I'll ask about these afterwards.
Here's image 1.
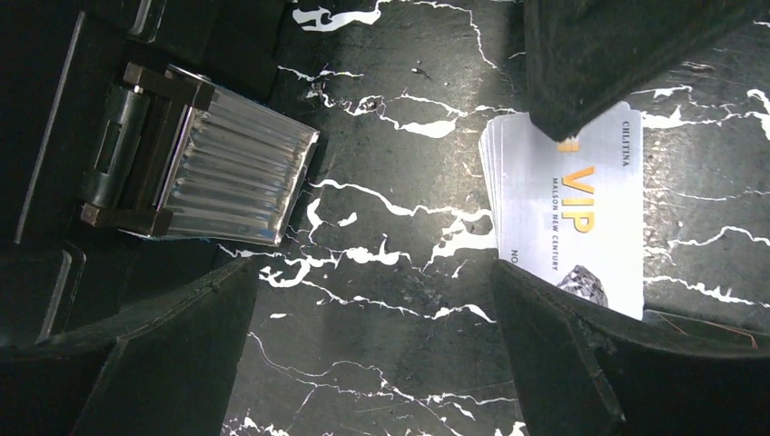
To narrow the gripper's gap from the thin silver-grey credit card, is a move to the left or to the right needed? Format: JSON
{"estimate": "right"}
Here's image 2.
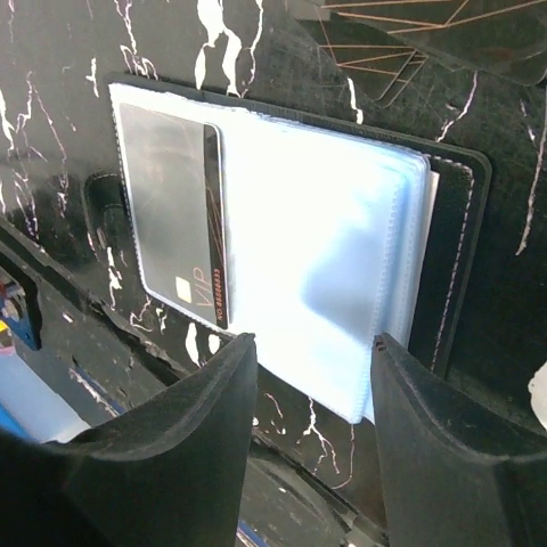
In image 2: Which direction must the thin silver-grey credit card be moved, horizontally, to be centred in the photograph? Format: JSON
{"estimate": "right"}
